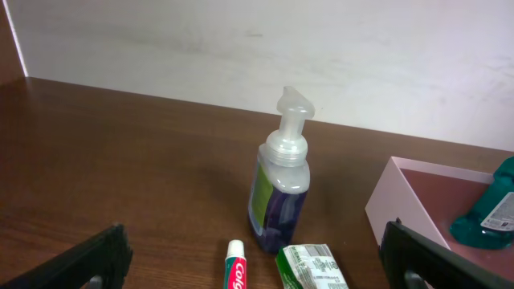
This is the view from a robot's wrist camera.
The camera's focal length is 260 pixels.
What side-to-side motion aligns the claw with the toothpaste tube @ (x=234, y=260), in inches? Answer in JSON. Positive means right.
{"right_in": -0.8}

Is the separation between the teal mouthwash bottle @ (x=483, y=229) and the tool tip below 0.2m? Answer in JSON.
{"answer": false}

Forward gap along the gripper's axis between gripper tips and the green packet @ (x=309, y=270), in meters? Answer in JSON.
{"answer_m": 0.093}

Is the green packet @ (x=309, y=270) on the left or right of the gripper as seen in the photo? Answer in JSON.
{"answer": "right"}

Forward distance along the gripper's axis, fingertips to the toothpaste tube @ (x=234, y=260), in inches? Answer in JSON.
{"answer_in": 4.1}

